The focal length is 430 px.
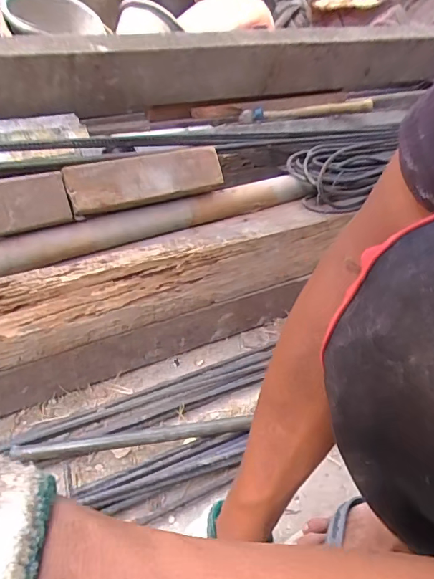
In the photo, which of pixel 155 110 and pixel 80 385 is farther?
pixel 155 110

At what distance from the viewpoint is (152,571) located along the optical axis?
0.143 m

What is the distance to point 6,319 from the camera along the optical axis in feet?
2.091

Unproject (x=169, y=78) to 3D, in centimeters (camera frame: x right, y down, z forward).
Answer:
(-12.0, -53.2, 109.5)

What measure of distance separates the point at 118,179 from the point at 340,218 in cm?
46.3

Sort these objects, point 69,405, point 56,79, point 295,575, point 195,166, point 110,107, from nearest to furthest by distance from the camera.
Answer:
point 295,575
point 69,405
point 195,166
point 56,79
point 110,107

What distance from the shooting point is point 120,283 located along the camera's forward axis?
0.712 m

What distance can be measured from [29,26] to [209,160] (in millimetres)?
704

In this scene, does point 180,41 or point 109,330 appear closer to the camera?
point 109,330

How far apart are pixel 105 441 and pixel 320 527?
0.982 feet

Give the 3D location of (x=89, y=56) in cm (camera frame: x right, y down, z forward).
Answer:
(-28.3, -51.6, 96.2)

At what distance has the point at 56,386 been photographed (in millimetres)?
716

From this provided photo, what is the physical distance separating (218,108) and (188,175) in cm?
47.0

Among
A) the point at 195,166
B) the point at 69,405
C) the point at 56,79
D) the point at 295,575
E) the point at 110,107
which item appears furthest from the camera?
the point at 110,107

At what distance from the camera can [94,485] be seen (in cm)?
54.9

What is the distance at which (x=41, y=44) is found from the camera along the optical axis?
0.975m

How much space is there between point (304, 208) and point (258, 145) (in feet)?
0.660

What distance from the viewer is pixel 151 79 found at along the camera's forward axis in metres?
1.075

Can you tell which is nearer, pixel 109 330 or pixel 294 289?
pixel 109 330

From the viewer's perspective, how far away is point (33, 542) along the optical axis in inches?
5.53

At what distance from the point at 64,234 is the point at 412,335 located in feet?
2.340

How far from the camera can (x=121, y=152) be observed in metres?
0.855

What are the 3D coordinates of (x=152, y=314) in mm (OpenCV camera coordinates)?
(-112, 44, 757)
